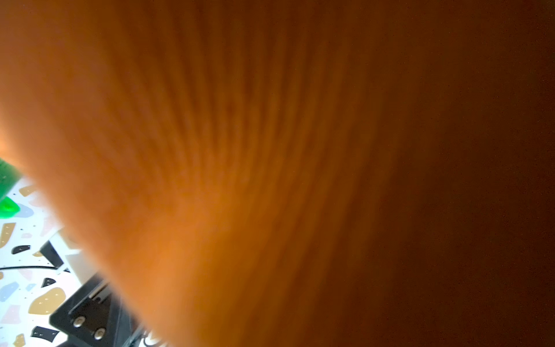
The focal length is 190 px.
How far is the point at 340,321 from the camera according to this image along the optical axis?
4.5 cm

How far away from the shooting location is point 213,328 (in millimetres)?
62

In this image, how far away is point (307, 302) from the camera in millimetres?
48

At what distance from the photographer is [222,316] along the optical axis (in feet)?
0.174

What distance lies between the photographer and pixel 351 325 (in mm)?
44

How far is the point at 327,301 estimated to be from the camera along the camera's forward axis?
0.046 metres

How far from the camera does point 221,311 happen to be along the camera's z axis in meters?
0.053

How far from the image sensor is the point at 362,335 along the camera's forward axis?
4.3 cm
